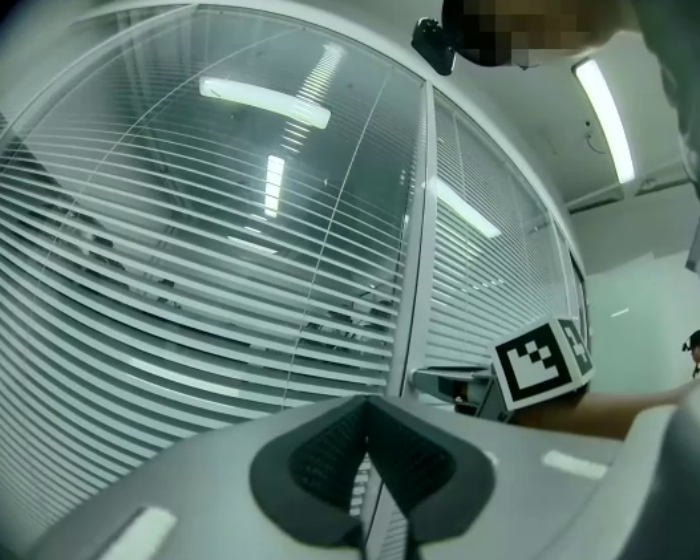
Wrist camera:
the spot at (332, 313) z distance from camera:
11.4 in
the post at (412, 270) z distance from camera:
13.7 in
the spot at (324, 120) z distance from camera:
15.2 in
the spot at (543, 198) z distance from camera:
39.1 in
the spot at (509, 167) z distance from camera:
34.2 in
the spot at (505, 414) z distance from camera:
4.6 in
